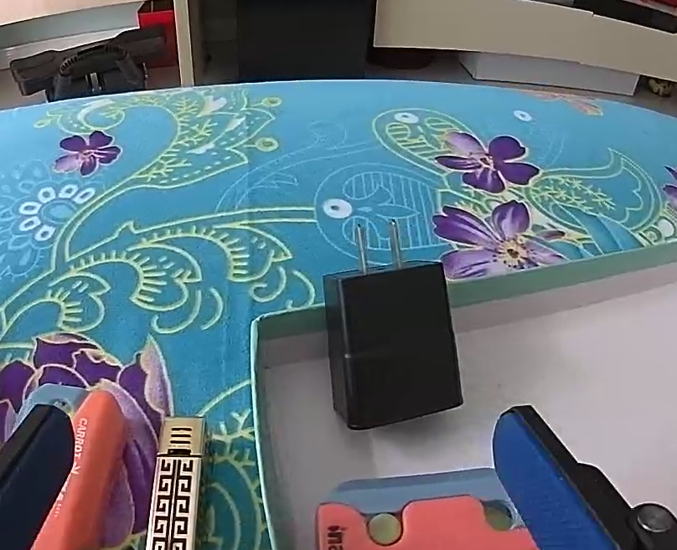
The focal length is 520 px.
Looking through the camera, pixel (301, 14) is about 110 cm away.
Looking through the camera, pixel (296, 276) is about 23 cm away.
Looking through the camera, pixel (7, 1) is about 103 cm away.
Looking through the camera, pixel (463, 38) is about 122 cm away.
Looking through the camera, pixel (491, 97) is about 36 cm away.
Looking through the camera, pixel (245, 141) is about 30 cm away.
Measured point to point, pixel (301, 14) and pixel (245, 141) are 96 cm apart.
